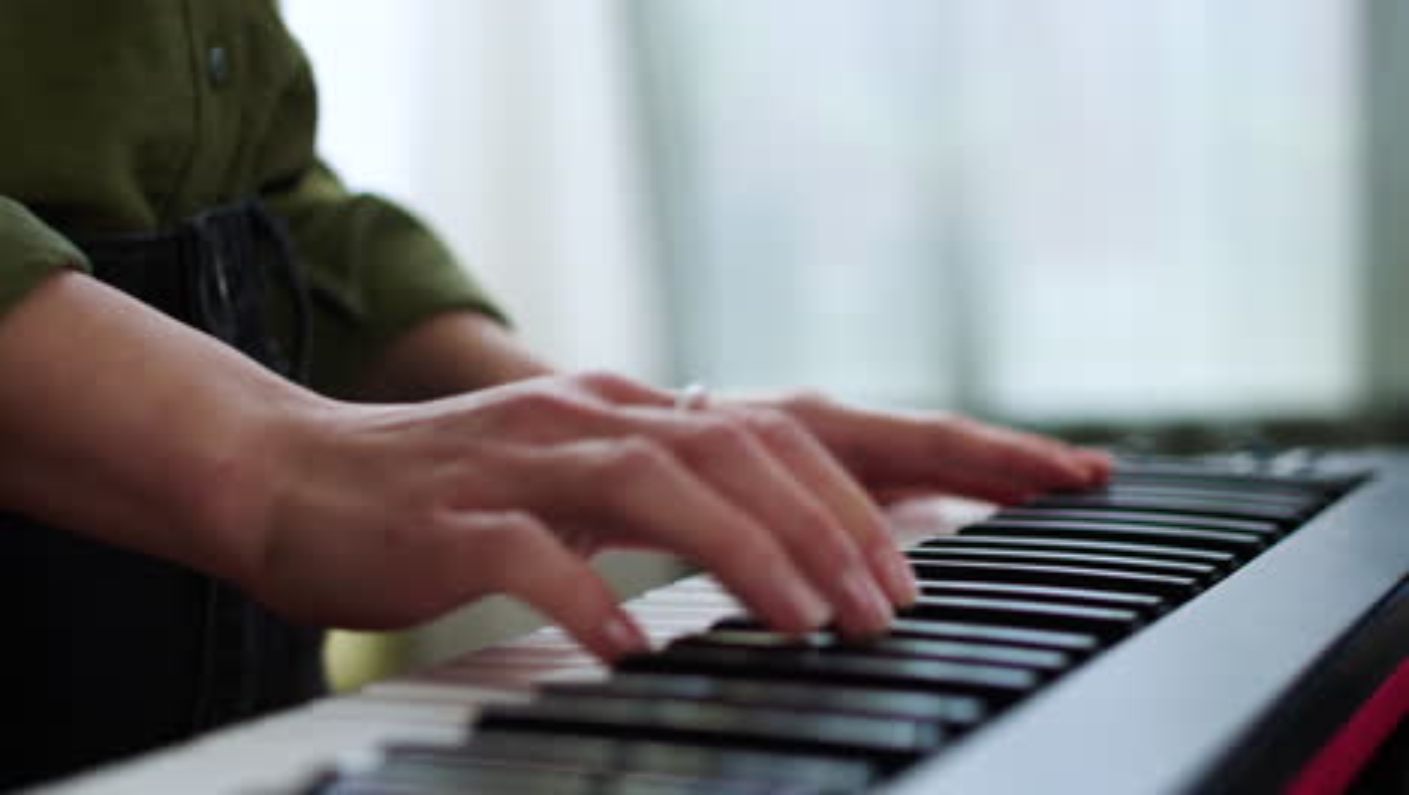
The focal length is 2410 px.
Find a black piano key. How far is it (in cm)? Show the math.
Pixel: (721, 724)
Edge pixels: (486, 712), (943, 736)
Apparent span = √((943 - 486)² + (736 - 712)²) = 458 px
Real span ≈ 8.5 cm
Distance = focal length · real span / apparent span = 2410 · 8.5 / 458 = 44.7 cm
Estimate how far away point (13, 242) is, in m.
0.528
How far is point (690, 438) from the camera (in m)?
0.516
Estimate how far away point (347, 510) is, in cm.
50.8
